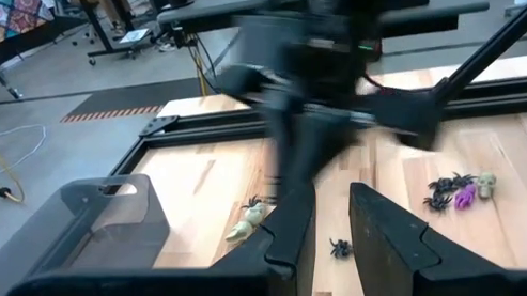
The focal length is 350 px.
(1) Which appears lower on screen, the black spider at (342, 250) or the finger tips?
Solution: the black spider at (342, 250)
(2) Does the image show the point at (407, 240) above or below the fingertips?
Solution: below
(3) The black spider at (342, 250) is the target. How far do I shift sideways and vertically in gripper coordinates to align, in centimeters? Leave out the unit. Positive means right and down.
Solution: 3.4, 19.2
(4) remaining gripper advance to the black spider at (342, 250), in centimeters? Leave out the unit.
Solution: 21.8
